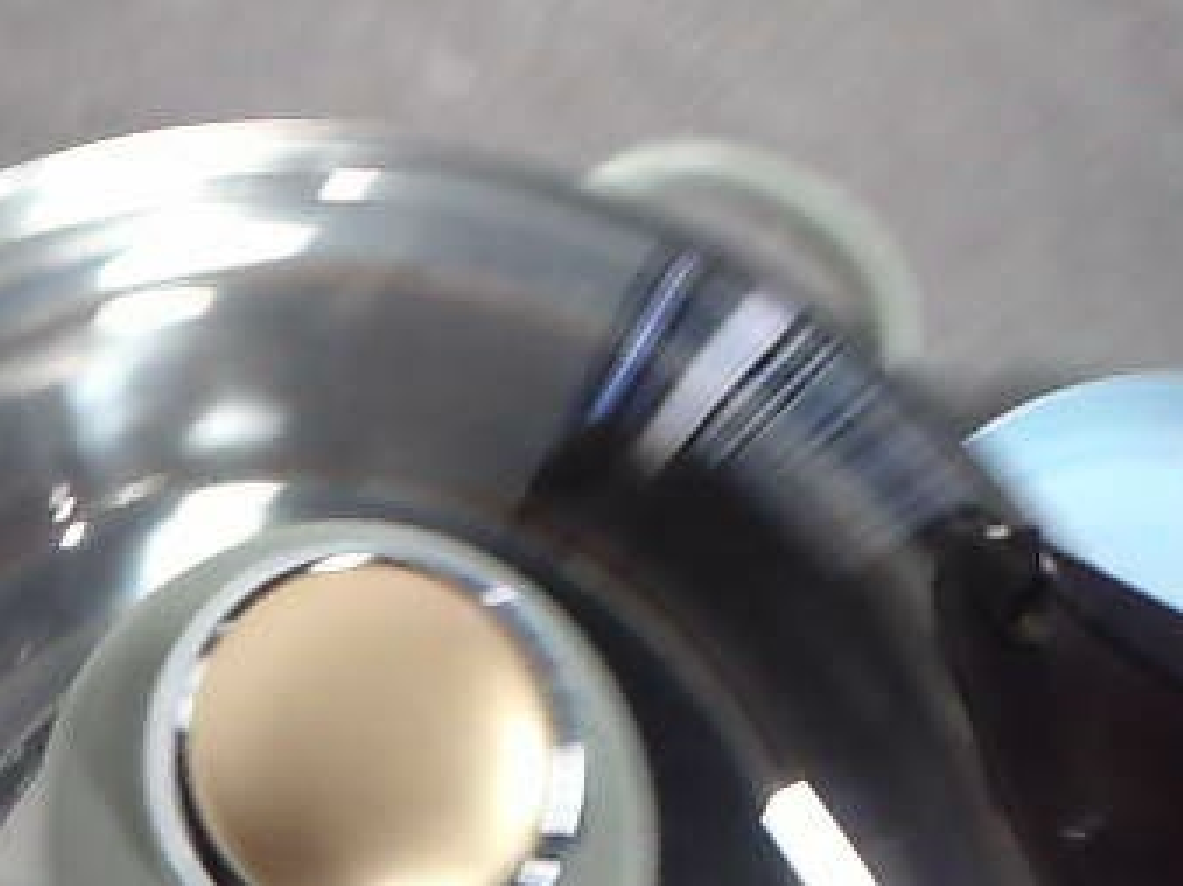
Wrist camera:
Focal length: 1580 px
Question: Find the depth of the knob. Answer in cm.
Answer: 16.7 centimeters

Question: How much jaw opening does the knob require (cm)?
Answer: 4.0 centimeters

